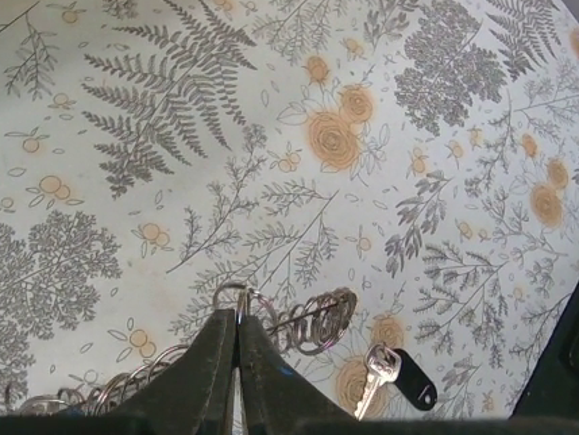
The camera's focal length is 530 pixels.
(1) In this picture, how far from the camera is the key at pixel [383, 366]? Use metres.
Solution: 0.346 metres.
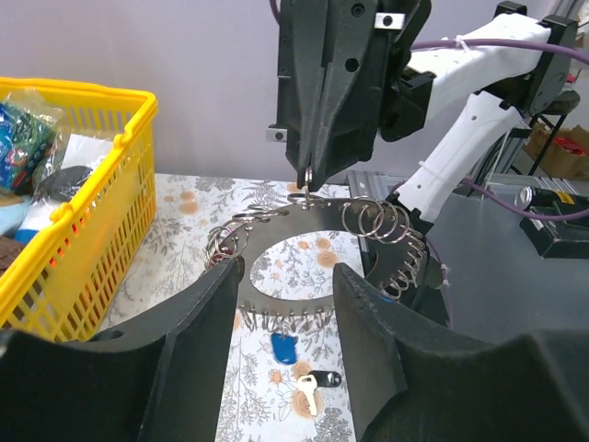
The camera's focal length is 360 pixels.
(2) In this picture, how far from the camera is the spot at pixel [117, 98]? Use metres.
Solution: 0.581 metres.
